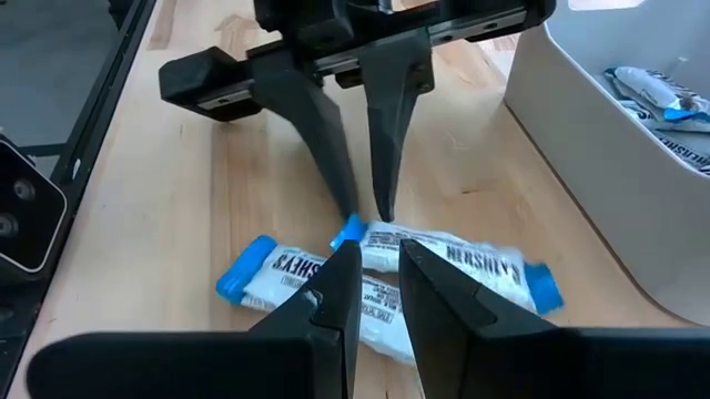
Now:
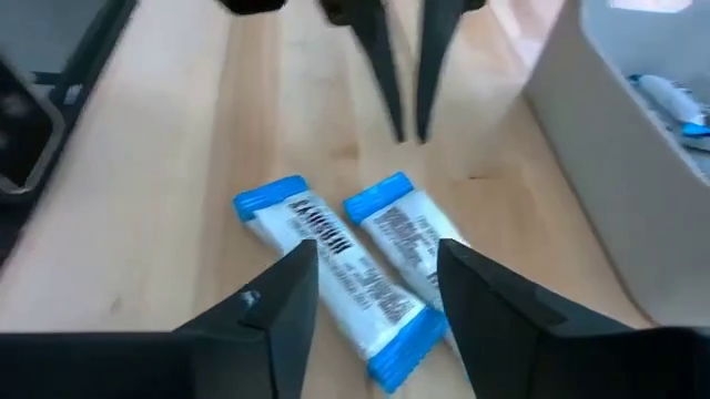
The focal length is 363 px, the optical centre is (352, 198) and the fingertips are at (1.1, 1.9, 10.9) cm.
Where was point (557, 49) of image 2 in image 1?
[527, 59]
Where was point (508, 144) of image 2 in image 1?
[497, 153]
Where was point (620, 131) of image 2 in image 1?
[598, 127]
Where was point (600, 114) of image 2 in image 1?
[577, 114]
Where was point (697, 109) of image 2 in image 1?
[673, 93]
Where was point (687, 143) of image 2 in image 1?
[670, 127]
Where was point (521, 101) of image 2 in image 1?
[504, 109]
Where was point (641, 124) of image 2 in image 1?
[616, 119]
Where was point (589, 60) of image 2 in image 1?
[558, 65]
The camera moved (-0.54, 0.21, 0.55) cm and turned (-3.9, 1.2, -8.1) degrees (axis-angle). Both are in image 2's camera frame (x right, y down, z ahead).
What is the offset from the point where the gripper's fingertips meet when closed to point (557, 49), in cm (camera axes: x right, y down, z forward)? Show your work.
In image 1: (527, 59)
Lens distortion: small
Corrected for the turn = (527, 59) rotated by (3.9, -1.2, 8.1) degrees = (542, 58)
Parallax in x = 542 - 557 = -15 px
Pixels from centre = 542 - 352 = 190 px
Depth = (focal length × move right - pixels from centre × move ahead) / parallax = (363 × (-0.54) - 190 × 0.55) / (-15) = (-196.02 - 104.5) / (-15) = -300.52 / (-15) = 20.0 cm
Right of the camera ≈ 11.4 cm
Down from the camera ≈ -8.4 cm
From the fingertips = (right, down, depth) - fingertips = (11.4, -8.4, 20.0) - (1.1, 1.9, 10.9) = (10.3, -10.3, 9.1) cm
Between the fingers? no
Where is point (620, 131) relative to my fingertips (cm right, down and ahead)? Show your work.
In image 1: (598, 127)
Lens distortion: small
Corrected for the turn = (598, 127) rotated by (3.9, -1.2, 8.1) degrees = (599, 137)
Parallax in x = 599 - 620 = -21 px
Pixels from centre = 599 - 352 = 247 px
Depth = (focal length × move right - pixels from centre × move ahead) / parallax = (363 × (-0.54) - 247 × 0.55) / (-21) = (-196.02 - 135.85) / (-21) = -331.87 / (-21) = 15.8 cm
Right of the camera ≈ 11.9 cm
Down from the camera ≈ -3.0 cm
From the fingertips = (right, down, depth) - fingertips = (11.9, -3.0, 15.8) - (1.1, 1.9, 10.9) = (10.8, -4.9, 4.9) cm
Between the fingers? no
